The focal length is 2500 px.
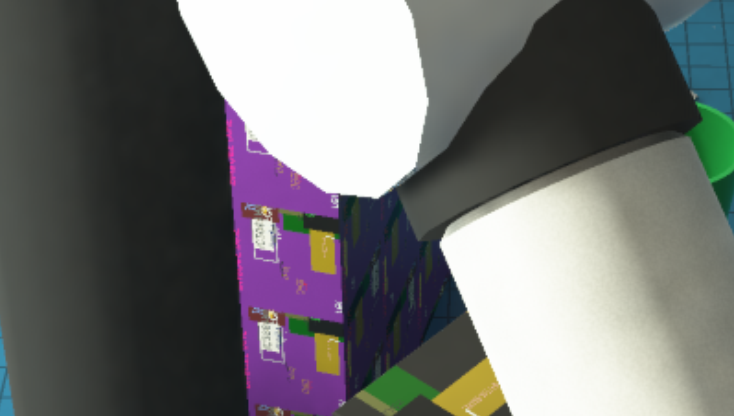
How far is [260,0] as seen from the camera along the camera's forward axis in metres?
0.617

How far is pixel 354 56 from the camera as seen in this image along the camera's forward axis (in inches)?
23.44

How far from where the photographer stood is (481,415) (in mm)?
954

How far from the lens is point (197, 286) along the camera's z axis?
760mm

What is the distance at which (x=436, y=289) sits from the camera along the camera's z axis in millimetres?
1311

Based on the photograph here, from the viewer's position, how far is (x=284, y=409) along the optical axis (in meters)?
1.165

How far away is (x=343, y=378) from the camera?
1.141 metres

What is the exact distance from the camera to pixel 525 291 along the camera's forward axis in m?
0.600

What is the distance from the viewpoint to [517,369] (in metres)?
0.608
